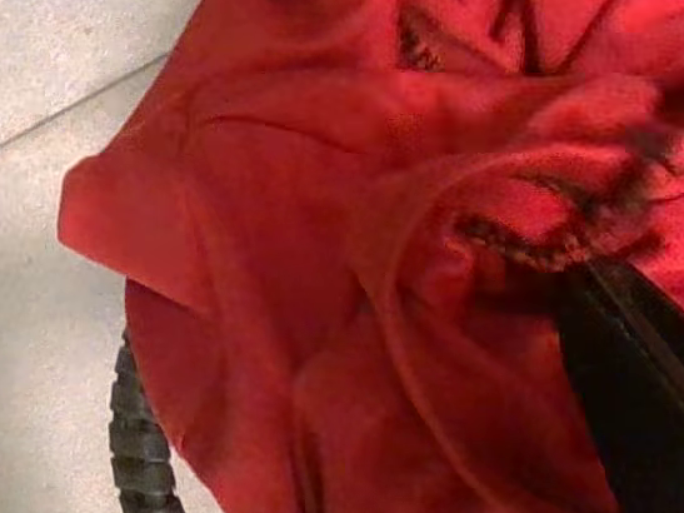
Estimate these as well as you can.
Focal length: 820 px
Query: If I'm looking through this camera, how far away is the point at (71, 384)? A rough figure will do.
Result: Approximately 63 centimetres.
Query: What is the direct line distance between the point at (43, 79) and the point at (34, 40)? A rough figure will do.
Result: That's roughly 3 centimetres.
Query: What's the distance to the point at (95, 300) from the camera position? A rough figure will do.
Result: It's about 61 centimetres away.
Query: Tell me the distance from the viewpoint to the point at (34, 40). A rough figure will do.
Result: It's about 59 centimetres away.
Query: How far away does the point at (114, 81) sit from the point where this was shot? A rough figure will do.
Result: Roughly 59 centimetres.
